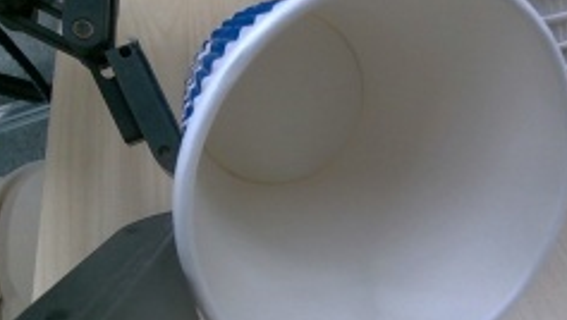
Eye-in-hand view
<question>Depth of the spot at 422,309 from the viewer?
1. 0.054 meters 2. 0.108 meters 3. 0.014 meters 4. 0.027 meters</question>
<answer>2</answer>
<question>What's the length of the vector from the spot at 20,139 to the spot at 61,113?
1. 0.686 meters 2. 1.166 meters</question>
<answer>2</answer>
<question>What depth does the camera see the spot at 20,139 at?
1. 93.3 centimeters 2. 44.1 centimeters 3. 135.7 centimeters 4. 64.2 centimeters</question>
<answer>3</answer>
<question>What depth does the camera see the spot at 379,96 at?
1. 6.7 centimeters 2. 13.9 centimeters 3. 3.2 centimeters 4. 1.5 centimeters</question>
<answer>2</answer>
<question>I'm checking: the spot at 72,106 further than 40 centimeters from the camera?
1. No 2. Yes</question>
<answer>1</answer>
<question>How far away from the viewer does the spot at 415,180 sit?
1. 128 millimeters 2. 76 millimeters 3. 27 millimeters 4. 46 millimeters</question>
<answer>1</answer>
